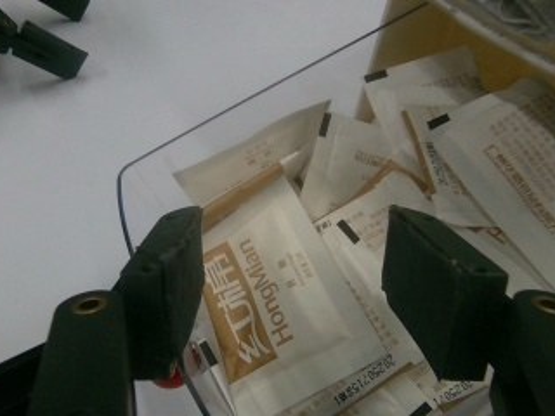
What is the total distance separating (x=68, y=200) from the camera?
0.194 m

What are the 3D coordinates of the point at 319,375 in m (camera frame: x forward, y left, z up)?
(0.110, -0.012, -0.049)

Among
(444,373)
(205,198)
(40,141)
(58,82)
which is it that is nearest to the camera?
(444,373)

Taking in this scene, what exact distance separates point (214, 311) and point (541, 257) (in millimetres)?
100

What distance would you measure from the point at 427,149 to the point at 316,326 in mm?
70

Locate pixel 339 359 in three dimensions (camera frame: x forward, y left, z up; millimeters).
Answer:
(110, -18, -44)

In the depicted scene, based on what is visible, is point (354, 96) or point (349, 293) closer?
point (349, 293)

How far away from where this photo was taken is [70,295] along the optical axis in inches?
6.46

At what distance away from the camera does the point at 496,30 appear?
0.106m

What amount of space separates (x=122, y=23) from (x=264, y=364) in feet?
0.974

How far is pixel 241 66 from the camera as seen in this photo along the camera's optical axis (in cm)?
27.2

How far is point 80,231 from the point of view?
0.183 metres

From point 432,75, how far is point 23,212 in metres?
0.206

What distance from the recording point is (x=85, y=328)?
0.057m

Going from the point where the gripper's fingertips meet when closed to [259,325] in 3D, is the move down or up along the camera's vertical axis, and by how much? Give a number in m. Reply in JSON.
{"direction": "down", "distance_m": 0.031}

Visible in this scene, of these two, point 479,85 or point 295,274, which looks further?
point 479,85

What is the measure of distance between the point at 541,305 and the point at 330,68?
11.4 centimetres

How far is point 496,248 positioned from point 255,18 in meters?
0.274

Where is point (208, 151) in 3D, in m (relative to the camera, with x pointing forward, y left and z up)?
(0.141, 0.026, 0.021)

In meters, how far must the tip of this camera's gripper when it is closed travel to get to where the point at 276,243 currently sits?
0.017

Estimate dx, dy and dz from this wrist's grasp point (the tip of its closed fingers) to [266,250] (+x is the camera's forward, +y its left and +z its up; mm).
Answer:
(16, 7, -8)

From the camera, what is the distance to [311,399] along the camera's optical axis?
0.110 m

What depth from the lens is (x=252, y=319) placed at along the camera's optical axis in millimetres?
121

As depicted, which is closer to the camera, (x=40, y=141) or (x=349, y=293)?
(x=349, y=293)

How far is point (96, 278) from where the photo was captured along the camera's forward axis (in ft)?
0.556

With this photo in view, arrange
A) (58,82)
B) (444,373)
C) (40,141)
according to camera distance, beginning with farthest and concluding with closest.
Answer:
1. (58,82)
2. (40,141)
3. (444,373)

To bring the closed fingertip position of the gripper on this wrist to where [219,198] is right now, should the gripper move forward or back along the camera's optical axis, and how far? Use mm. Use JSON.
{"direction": "forward", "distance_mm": 26}
